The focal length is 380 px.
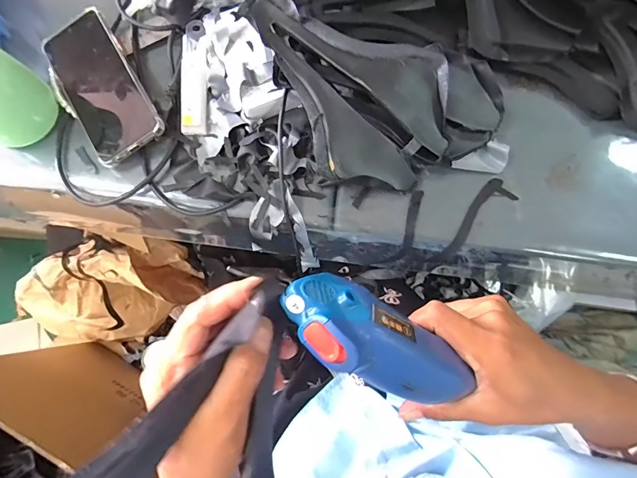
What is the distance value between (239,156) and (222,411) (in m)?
0.28

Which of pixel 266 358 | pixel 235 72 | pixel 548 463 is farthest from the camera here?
pixel 235 72

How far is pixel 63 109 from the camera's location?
41.8 cm

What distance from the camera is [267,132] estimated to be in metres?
0.41

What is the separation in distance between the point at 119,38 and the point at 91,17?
0.104 feet

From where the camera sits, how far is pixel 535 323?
1082 mm

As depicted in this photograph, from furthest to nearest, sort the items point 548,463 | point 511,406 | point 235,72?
1. point 235,72
2. point 548,463
3. point 511,406

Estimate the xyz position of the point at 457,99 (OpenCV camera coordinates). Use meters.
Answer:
(0.144, -0.145, 0.399)

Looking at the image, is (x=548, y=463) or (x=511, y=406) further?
(x=548, y=463)

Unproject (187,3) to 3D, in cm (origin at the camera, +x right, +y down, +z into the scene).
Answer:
(-14.2, -25.6, 41.8)

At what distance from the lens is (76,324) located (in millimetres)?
1062

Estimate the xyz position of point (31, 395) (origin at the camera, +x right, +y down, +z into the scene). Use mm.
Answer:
(-535, 292, 717)

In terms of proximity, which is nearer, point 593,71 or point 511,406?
point 511,406

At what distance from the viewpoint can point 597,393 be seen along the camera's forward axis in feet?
0.82

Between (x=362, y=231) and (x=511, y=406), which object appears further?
(x=362, y=231)

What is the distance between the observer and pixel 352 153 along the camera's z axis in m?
0.38

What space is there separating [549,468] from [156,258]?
917 millimetres

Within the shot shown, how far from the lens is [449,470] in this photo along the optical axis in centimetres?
40.0

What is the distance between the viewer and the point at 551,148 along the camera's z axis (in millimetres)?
462

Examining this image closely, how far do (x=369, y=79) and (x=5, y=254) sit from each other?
1.41 m

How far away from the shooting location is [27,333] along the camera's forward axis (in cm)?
119.6

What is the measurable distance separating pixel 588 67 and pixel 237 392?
493mm
